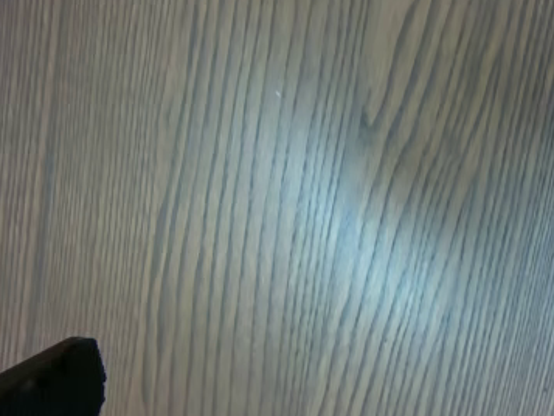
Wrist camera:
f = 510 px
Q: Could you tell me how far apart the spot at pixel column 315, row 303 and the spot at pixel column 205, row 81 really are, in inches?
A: 6.1 inches
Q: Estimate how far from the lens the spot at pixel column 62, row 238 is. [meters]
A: 0.356 meters
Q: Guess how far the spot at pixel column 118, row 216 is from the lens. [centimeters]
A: 34.3 centimeters
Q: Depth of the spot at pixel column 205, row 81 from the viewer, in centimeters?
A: 31.3 centimeters
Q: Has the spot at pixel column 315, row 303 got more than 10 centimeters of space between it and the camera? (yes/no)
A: Yes
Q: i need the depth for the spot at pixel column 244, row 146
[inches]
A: 12.4 inches
